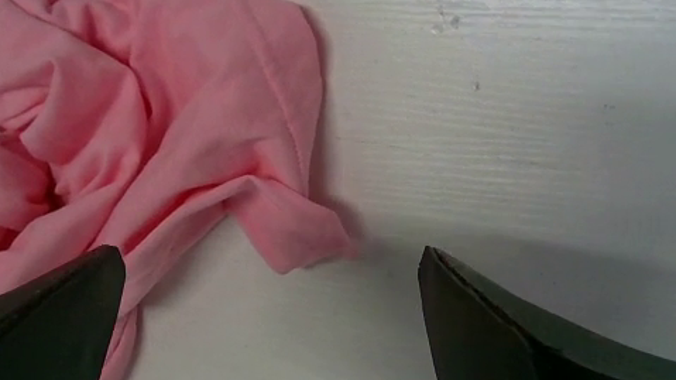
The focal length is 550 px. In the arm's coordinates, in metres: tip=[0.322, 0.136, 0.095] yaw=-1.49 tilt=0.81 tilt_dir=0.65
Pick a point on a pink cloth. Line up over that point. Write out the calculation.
Pink cloth: pixel (154, 108)
Going straight down, the gripper lands at: (379, 200)
Error right in the picture ≈ -0.100 m
Error up in the picture ≈ 0.033 m
Picture right, in the arm's axes = (cos(yaw), sin(yaw)) = (cos(-1.49), sin(-1.49)) = (0.081, -0.997)
Picture up, in the arm's axes = (-sin(yaw), cos(yaw)) = (0.997, 0.081)
Move = error right × picture right + error up × picture up = -0.100 × (0.081, -0.997) + 0.033 × (0.997, 0.081) = (0.025, 0.102) m
New position = tip + move = (0.322, 0.136) + (0.025, 0.102) = (0.347, 0.238) m
Distance to move = √(0.025² + 0.102²) = 0.105 m
Lined up before moving (within 0.02 m)? 0.105 ≥ 0.02, so no
